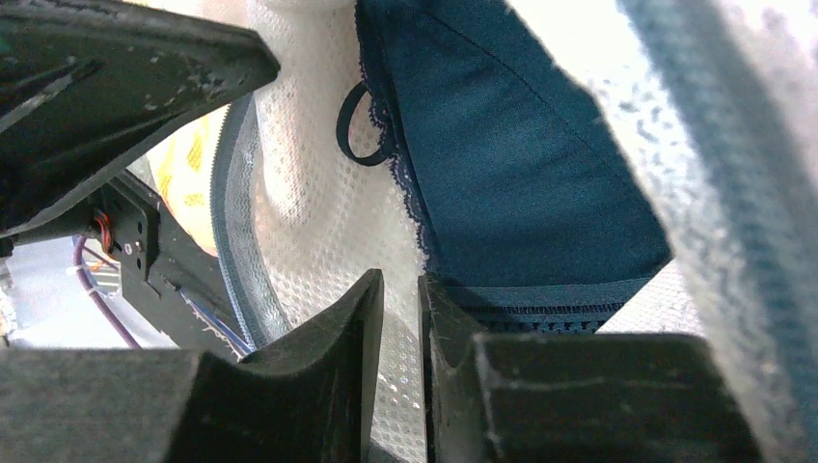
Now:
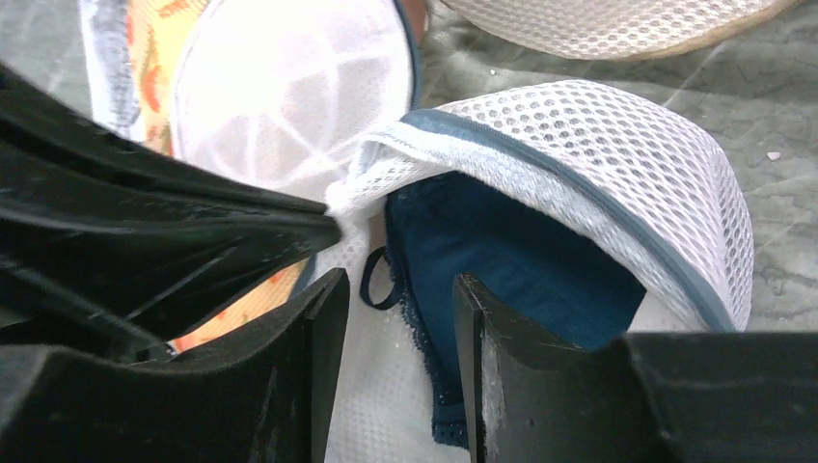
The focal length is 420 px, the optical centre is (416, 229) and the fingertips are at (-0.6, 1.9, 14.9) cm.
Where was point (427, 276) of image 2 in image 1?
[426, 120]
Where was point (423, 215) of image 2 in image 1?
[417, 20]
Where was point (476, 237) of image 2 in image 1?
[499, 67]
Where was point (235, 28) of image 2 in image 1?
out of view
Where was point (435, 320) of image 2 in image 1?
[432, 184]
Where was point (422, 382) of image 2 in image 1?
[415, 256]
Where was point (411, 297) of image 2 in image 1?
[402, 149]
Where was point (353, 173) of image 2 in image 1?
out of view
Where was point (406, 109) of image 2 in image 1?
out of view
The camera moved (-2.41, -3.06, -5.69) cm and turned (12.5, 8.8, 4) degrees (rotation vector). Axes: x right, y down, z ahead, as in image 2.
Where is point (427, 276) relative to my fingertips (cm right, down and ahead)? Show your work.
In image 1: (426, 120)
Lens distortion: small
Corrected for the turn = (426, 120) rotated by (-12.5, -8.8, -4) degrees = (357, 215)
Parallax in x = 357 - 427 = -70 px
Pixels from centre = 357 - 416 = -59 px
Depth = (focal length * move right - pixels from centre * move ahead) / parallax = (420 * (-2.41) - (-59) * (-5.69)) / (-70) = (-1012.2 - 335.71) / (-70) = -1347.91 / (-70) = 19.3 cm
Right of the camera = (x - centre x) * depth / focal length = (427 - 416) * 19.3 / 420 = 0.5 cm
Down from the camera = (y - centre y) * depth / focal length = (276 - 229) * 19.3 / 420 = 2.2 cm
From the fingertips = (right, down, depth) - fingertips = (0.5, 2.2, 19.3) - (-0.6, 1.9, 14.9) = (1.1, 0.3, 4.4) cm
Between the fingers? no
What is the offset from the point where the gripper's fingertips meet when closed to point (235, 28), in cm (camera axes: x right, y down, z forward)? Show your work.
In image 1: out of view, so can't triangulate
Depth by eye ≈ 22.1 cm
Right of the camera = (x - centre x) * depth / focal length = (235 - 416) * 22.1 / 420 = -9.5 cm
Down from the camera = (y - centre y) * depth / focal length = (28 - 229) * 22.1 / 420 = -10.6 cm
From the fingertips = (right, down, depth) - fingertips = (-9.5, -10.6, 22.1) - (-0.6, 1.9, 14.9) = (-8.9, -12.5, 7.2) cm
Between the fingers? no
